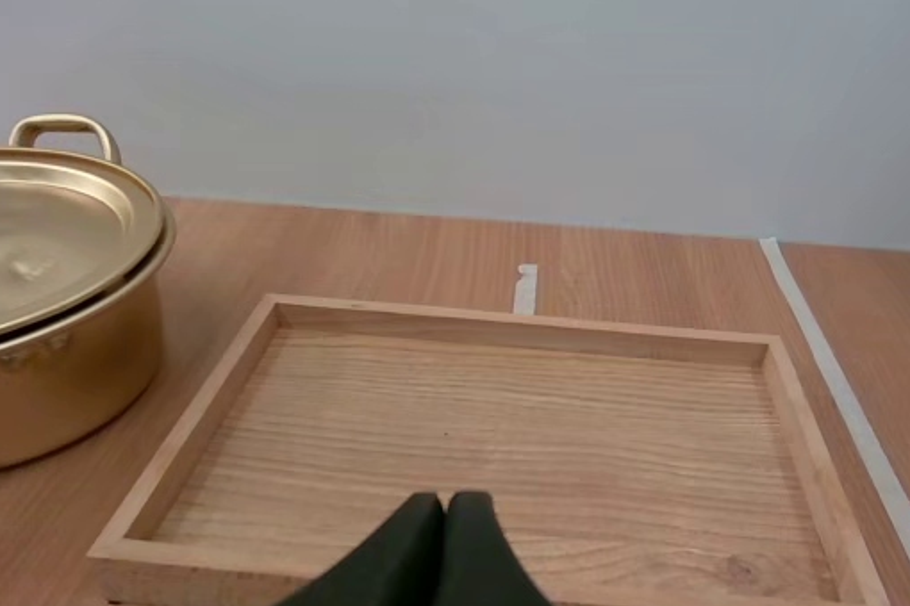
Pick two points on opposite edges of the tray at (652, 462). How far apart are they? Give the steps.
True size ≈ 26.0 cm
Edge pixels: (159, 448), (847, 505)
Size in pixels = √((847 - 159)² + (505 - 448)²) = 690 px
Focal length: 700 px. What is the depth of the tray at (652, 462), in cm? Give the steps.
Depth = focal length · true size / size in pixels = 700 · 26.0 / 690 = 26.4 cm
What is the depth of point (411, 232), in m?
0.46
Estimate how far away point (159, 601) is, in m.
0.23
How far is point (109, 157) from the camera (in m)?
0.36
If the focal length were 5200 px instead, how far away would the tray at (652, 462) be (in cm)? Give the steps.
Depth = focal length · true size / size in pixels = 5200 · 26.0 / 690 = 195.9 cm
